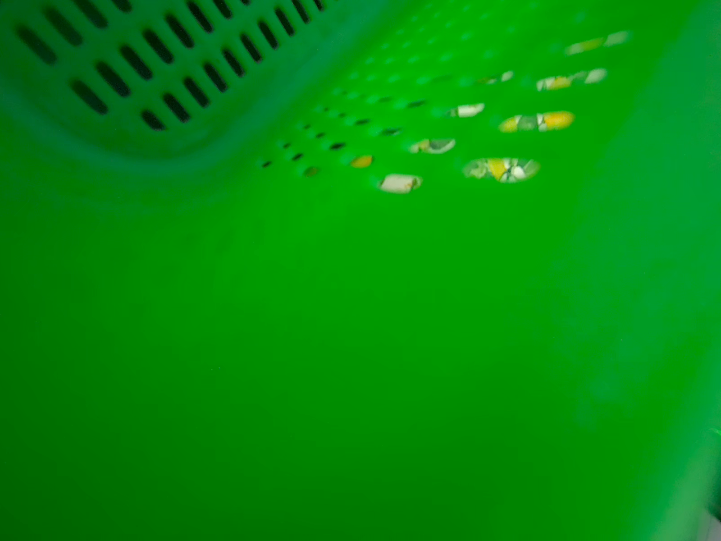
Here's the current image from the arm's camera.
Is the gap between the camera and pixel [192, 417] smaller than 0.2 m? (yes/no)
Yes

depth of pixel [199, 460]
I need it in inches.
Depth: 3.4 in.

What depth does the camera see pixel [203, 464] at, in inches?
Pixel [203, 464] sits about 3.5 in away.

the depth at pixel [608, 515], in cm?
The depth is 6.2 cm.

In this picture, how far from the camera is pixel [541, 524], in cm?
Maybe 7.7 cm.

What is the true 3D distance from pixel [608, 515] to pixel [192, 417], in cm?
About 11.4 cm.

